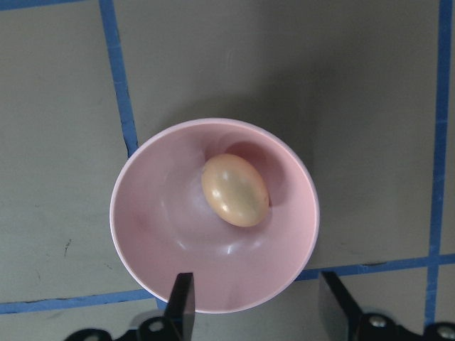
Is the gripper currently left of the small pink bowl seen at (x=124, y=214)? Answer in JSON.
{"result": false}
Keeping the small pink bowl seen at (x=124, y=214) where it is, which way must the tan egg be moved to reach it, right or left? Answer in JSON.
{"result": "left"}
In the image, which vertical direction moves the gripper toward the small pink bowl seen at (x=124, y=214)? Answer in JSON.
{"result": "up"}
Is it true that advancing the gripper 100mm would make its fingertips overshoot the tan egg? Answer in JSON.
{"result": true}
